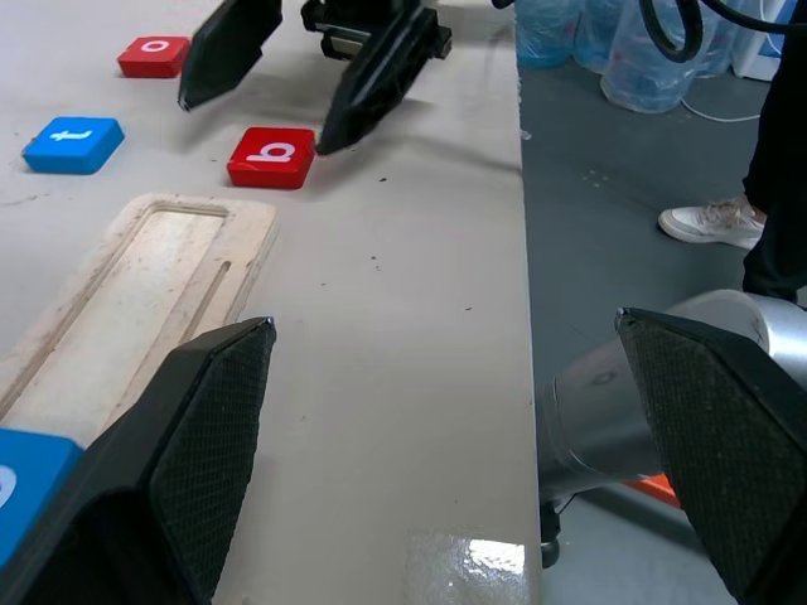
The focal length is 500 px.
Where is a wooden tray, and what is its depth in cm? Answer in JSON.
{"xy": [169, 276], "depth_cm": 16.9}
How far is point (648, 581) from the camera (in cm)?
73.9
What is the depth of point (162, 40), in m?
0.272
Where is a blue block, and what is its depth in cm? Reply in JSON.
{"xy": [73, 145], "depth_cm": 20.9}
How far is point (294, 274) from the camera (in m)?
0.171
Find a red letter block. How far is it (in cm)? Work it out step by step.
Pixel: (272, 156)
Edges: (231, 156), (312, 159)
Apparent size = √((312 − 231)² + (159 − 156)²) = 81 px
True size ≈ 3.2 cm
Depth = focal length × true size ÷ apparent size = 500 × 3.2 ÷ 81 = 19.8 cm
